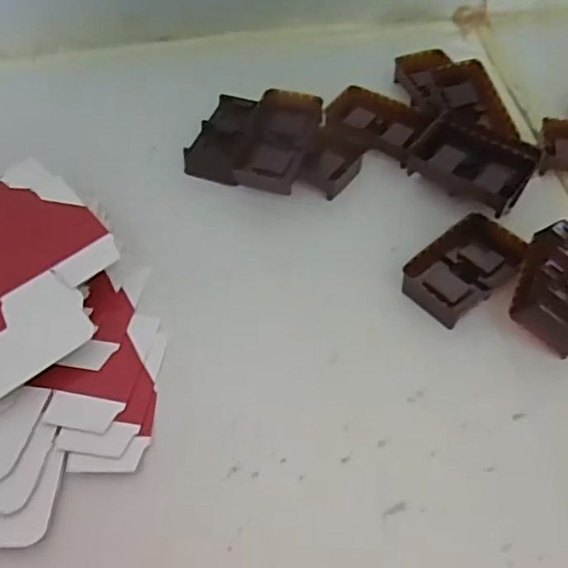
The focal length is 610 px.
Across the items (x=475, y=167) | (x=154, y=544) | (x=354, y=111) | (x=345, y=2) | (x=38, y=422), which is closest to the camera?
(x=154, y=544)

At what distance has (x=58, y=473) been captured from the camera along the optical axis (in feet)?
1.276

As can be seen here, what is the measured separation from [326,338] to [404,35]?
0.417m

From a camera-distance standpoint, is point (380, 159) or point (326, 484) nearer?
point (326, 484)

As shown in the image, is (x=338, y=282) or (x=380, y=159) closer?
(x=338, y=282)

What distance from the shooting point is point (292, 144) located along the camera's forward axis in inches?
21.47

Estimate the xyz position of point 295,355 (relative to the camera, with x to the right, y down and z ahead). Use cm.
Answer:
(0.9, 5.2, 44.6)

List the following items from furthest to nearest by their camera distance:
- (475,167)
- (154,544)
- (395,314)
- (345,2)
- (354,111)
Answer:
(345,2) > (354,111) > (475,167) > (395,314) > (154,544)

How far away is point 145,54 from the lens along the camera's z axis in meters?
0.669

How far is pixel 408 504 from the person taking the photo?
381mm

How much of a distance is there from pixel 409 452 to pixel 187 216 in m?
0.269

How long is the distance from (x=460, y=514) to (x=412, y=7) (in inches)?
22.68

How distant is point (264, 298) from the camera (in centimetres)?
47.7

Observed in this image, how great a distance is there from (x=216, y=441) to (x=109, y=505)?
3.02 inches

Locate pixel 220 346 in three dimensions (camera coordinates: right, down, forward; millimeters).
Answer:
(-47, 46, 450)

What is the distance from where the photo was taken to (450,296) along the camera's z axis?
1.521 ft

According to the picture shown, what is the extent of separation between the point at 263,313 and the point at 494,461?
19.3 cm

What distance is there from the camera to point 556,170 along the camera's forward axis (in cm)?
55.9

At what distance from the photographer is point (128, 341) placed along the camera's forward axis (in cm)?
45.3

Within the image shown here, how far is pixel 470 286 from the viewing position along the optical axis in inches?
18.31

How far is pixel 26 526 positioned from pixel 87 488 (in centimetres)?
3.9

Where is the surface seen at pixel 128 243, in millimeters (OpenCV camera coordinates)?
(-131, -34, 511)

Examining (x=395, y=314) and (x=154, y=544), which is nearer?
(x=154, y=544)
